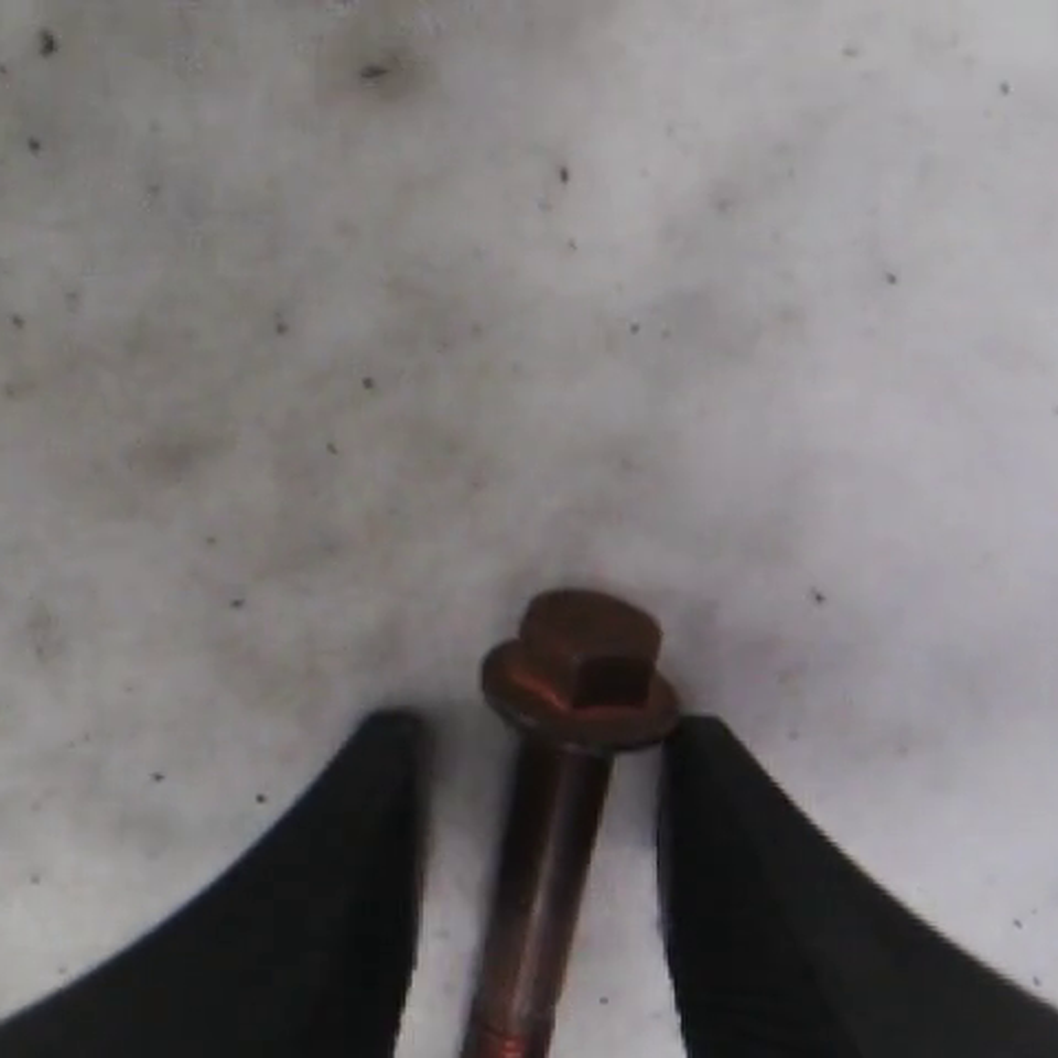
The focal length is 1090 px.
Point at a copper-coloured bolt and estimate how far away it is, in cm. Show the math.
Pixel: (558, 838)
Edges: (565, 978), (586, 591)
Span in pixels = √((586 − 565)² + (978 − 591)²) = 388 px
Real span ≈ 4.3 cm
Distance = focal length × real span ÷ span in pixels = 1090 × 4.3 ÷ 388 = 12.1 cm
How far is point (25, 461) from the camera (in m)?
0.11
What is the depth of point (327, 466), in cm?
11.0
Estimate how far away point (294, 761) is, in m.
0.12
